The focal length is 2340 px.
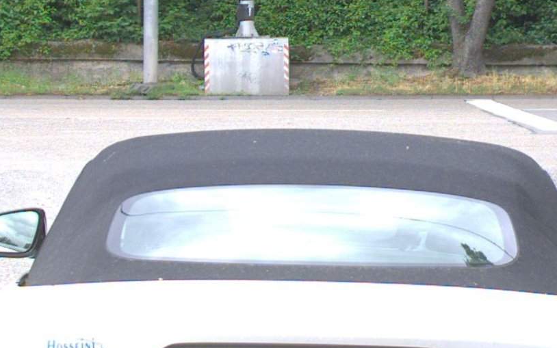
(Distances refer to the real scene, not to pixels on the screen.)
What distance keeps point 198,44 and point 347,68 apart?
2647 mm

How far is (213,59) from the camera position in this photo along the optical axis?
40800 millimetres

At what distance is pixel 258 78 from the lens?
128 ft

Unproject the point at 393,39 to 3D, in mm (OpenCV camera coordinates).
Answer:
(2000, -2344, 40922)

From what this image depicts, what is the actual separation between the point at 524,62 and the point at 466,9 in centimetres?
140

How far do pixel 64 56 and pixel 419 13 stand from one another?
624 cm

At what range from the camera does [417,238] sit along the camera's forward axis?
210 inches

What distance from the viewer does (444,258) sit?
4.73 m

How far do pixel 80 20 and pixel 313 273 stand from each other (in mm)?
36411

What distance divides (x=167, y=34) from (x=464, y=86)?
511 cm

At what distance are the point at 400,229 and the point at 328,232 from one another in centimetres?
55

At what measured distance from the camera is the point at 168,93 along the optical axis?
38931 millimetres

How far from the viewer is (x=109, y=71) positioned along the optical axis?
40683 millimetres

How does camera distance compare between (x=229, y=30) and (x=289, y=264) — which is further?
(x=229, y=30)

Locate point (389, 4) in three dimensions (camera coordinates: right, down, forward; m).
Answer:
(1.95, -2.96, 41.09)

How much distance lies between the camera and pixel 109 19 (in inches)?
1618

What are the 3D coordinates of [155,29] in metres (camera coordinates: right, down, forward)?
(-2.15, -2.50, 40.92)

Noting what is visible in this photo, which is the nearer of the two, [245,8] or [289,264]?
[289,264]

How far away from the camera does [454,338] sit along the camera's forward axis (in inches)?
196

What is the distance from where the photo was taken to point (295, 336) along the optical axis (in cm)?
496
